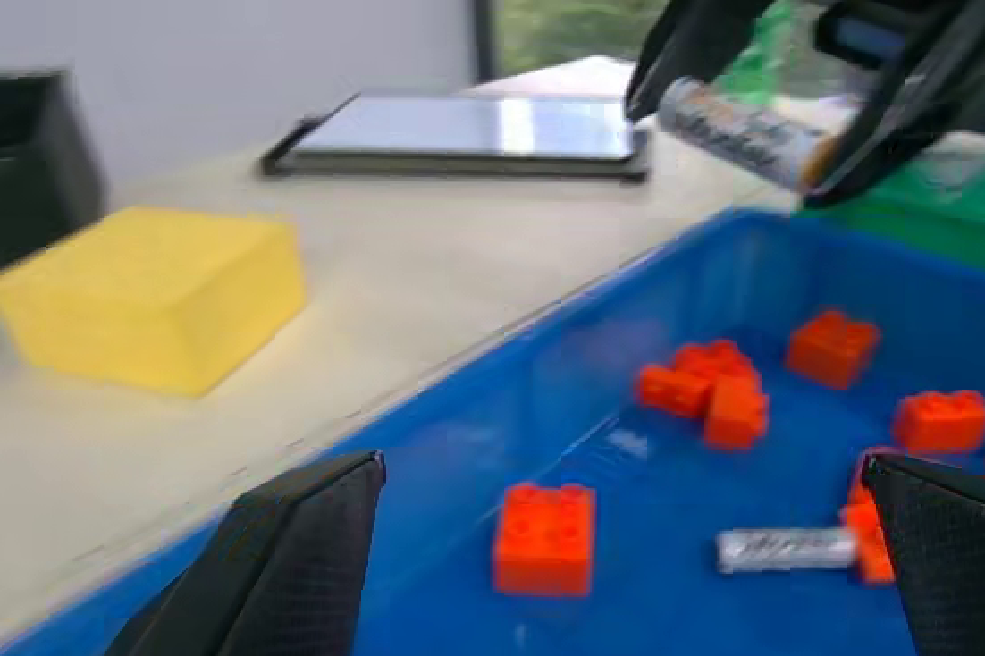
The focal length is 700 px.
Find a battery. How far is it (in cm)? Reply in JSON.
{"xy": [746, 551], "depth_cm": 23.4}
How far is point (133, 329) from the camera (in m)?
0.309
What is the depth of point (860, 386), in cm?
32.9
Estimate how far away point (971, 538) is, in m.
0.077
